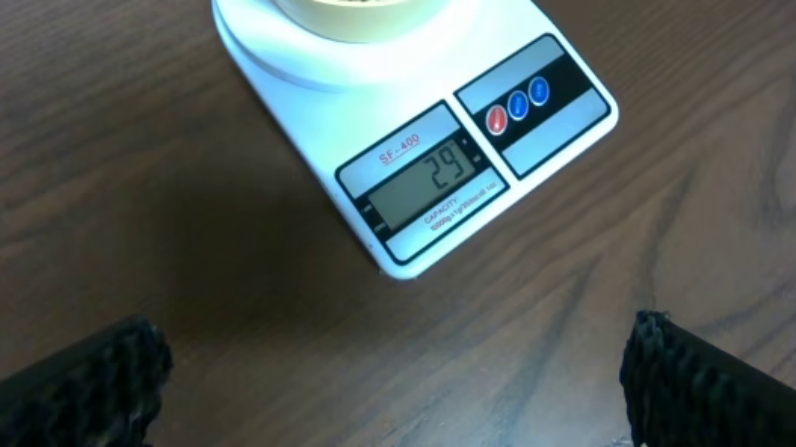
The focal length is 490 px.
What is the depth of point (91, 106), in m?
0.261
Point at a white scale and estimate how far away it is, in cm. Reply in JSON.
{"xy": [434, 120], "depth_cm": 24.4}
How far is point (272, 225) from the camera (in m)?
0.243
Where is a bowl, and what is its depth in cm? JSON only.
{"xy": [343, 21], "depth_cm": 20.9}
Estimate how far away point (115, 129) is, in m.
0.257
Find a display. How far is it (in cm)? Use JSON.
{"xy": [441, 169], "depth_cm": 23.9}
